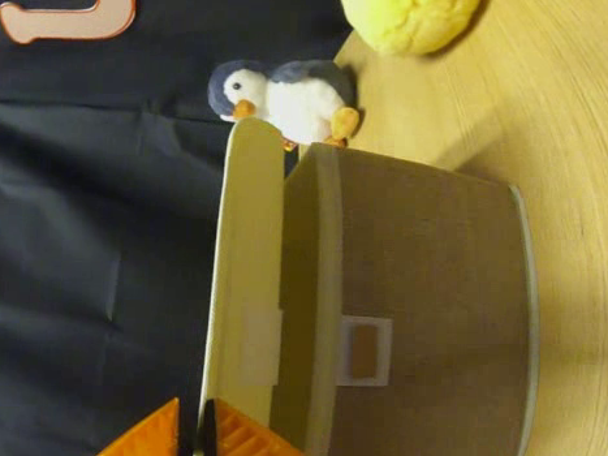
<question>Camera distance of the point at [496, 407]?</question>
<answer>8.7 in</answer>
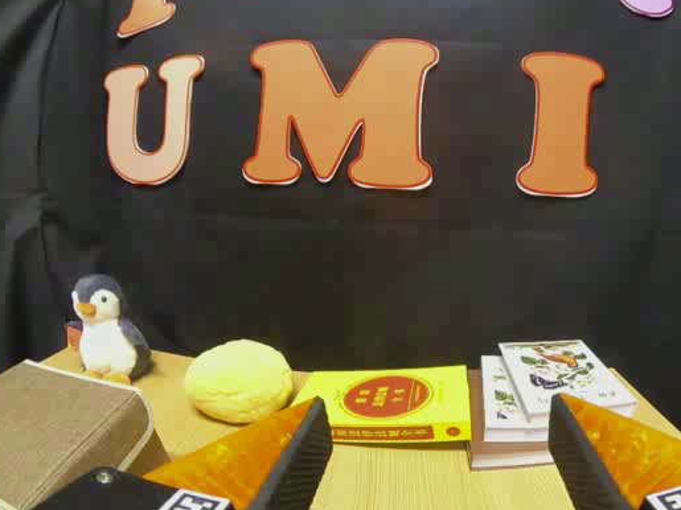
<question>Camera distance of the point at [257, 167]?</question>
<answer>33.8 in</answer>
